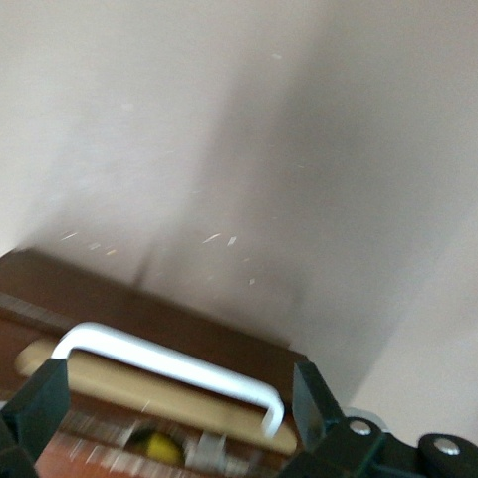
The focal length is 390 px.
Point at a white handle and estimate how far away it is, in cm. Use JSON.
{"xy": [101, 339], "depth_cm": 24.7}
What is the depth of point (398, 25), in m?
0.343
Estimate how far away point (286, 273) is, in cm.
41.0
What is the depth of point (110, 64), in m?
0.345
